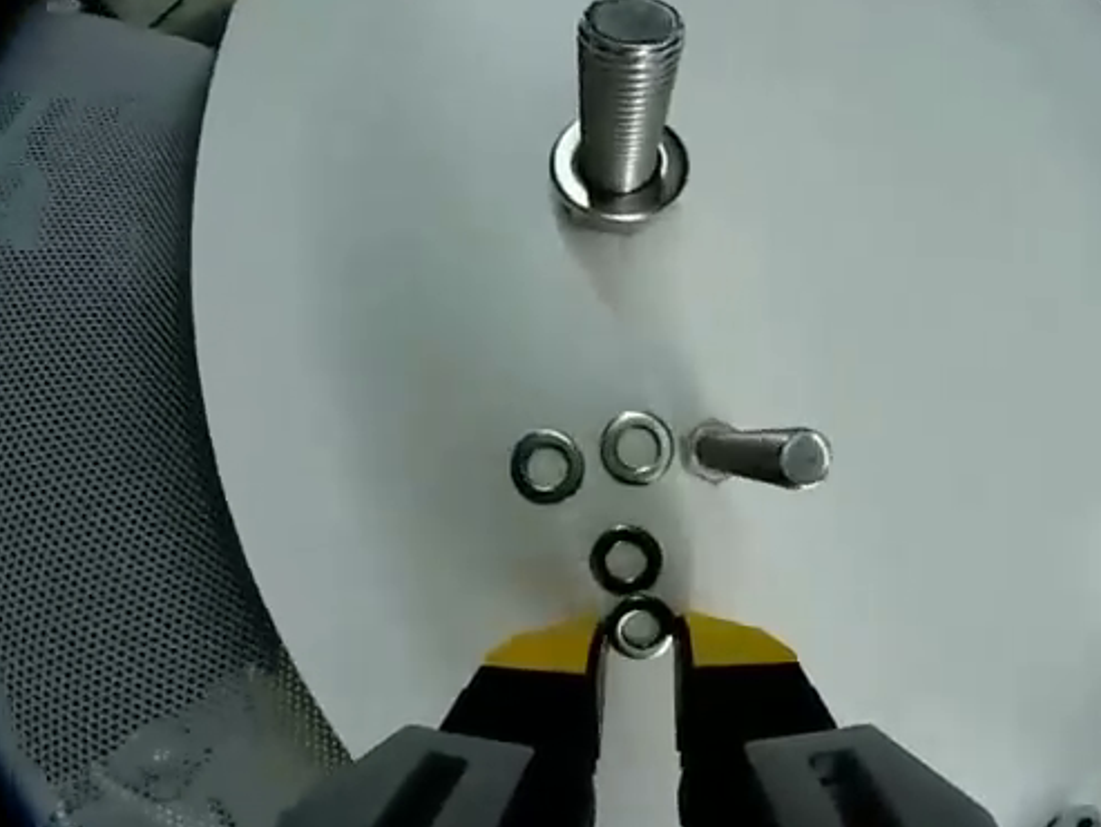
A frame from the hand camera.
If the thick bolt at [630, 32] had to go to where the washer at [541, 439] is, what would the move be in the camera's left/right, up/down and forward/back directions? In inches, please.
0.9 to the left, 3.0 down and 2.5 forward
Would a finger opening of 0.36 inches be wide enough for the washer?
no
